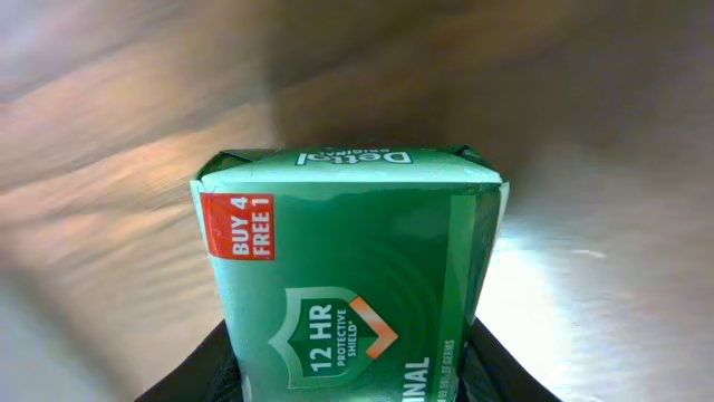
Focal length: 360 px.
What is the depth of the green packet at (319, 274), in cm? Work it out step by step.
Real span ≈ 4.9 cm
Endpoints: (215, 276), (484, 273)
Apparent span = sqrt((484 - 215)^2 + (276 - 273)^2) = 269 px
Depth = focal length * real span / apparent span = 360 * 4.9 / 269 = 6.6 cm
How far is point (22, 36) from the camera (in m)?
0.097
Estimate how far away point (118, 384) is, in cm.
17.0
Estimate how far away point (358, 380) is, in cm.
7.3
